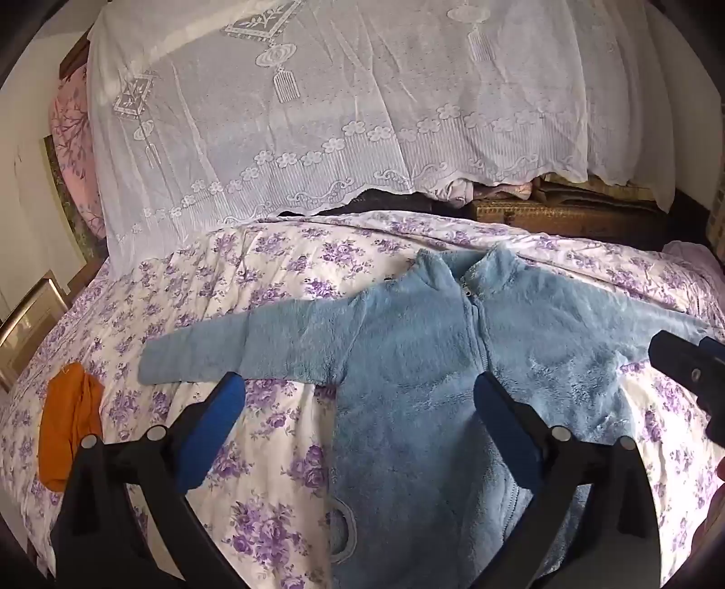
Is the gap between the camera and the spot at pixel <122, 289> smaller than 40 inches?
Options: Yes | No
Yes

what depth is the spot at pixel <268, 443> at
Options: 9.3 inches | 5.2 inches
9.3 inches

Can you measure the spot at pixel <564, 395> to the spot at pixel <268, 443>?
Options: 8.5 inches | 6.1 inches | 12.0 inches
12.0 inches

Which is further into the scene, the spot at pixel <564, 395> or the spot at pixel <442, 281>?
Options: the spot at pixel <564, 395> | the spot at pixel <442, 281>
the spot at pixel <442, 281>

